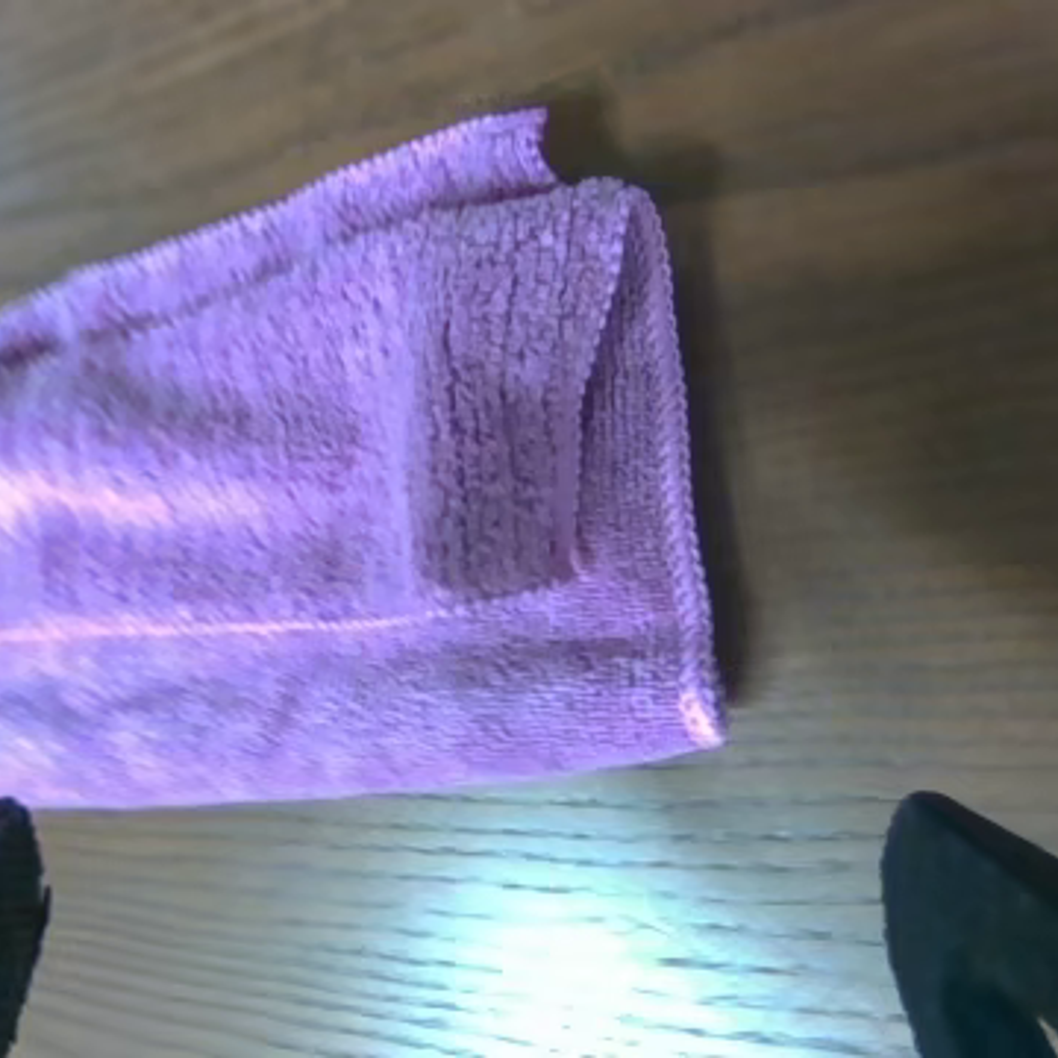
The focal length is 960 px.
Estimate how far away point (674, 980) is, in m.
0.16
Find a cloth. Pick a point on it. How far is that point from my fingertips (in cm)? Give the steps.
Where the fingertips would meet: pixel (444, 874), depth: about 9.5 cm
Cloth: pixel (216, 539), depth: about 18.7 cm
Ahead = object depth - fingertip depth = 18.7 - 9.5 = 9.2 cm
Right of the fingertips: about -4.5 cm
Down from the fingertips: about -3.2 cm
Straight-line distance = sqrt(ahead^2 + right^2 + down^2) = sqrt(9.2^2 + (-4.5)^2 + (-3.2)^2) = 10.7 cm
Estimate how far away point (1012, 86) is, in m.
0.14
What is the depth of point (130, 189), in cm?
22.3
